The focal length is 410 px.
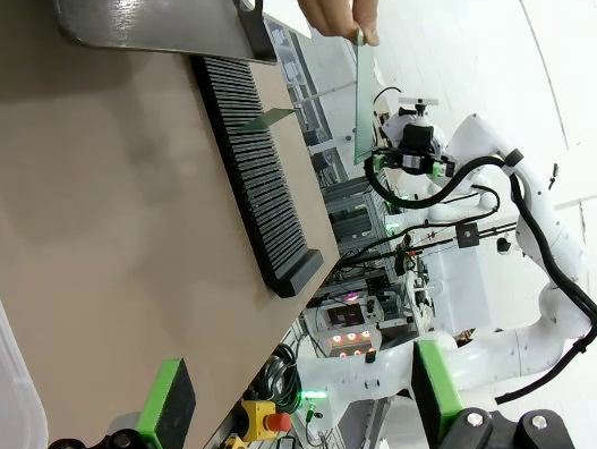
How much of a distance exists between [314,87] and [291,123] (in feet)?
10.334

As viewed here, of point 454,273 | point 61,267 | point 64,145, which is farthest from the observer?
point 454,273

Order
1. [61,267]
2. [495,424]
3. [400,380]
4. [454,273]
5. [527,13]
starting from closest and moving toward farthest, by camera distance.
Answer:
[495,424]
[61,267]
[400,380]
[454,273]
[527,13]

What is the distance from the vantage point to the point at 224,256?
60.0cm

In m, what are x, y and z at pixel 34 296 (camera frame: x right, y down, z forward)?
(-0.228, 0.060, 0.301)

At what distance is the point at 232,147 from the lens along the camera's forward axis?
0.663 metres

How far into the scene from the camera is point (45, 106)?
0.352 meters

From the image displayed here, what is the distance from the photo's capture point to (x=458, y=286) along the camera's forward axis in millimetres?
2529

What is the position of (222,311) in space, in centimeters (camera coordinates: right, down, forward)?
(-10.6, 12.1, 55.9)

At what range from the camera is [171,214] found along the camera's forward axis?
0.511 meters

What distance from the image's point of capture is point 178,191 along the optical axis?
1.748 ft

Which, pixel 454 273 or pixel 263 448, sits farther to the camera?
pixel 454 273

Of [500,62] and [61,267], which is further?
[500,62]

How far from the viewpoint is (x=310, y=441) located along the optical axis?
90.4 centimetres

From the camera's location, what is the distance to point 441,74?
3.611 metres

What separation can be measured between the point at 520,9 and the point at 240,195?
3.848 meters

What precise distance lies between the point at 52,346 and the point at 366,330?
103.80 inches

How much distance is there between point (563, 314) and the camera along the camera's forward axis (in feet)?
2.218

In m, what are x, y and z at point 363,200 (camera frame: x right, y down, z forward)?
(0.424, -0.161, 2.676)

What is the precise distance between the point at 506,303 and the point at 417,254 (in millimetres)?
2174

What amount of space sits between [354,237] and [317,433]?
1867mm

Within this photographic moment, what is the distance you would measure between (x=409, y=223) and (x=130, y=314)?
246.2 centimetres

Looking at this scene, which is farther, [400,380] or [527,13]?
[527,13]
